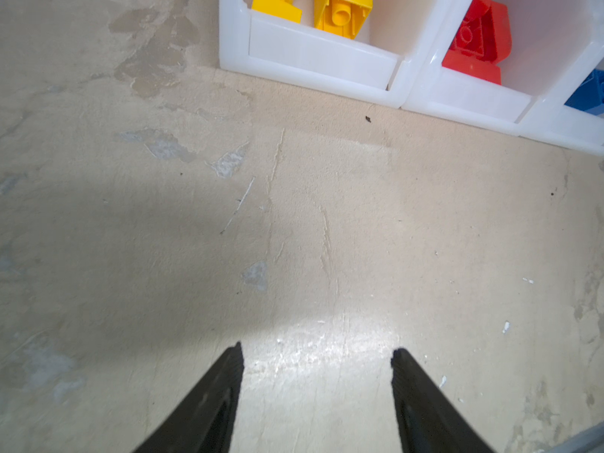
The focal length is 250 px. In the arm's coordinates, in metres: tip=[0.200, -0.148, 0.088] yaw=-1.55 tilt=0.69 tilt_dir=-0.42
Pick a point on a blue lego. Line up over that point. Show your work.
Blue lego: at (593, 98)
Going straight down, the gripper lands at: (284, 321)
Error right in the image ≈ 0.261 m
Error up in the image ≈ 0.168 m
Image right, in the arm's axes = (cos(yaw), sin(yaw)) = (cos(-1.55), sin(-1.55)) = (0.021, -1.000)
Image up, in the arm's axes = (-sin(yaw), cos(yaw)) = (1.000, 0.021)
Move = error right × image right + error up × image up = 0.261 × (0.021, -1.000) + 0.168 × (1.000, 0.021) = (0.173, -0.257) m
Target = tip + move = (0.200, -0.148) + (0.173, -0.257) = (0.373, -0.405) m
Length of the move = √(0.173² + (-0.257)²) = 0.310 m
Lined up to begin with (within 0.02 m)? 0.310 ≥ 0.02, so no
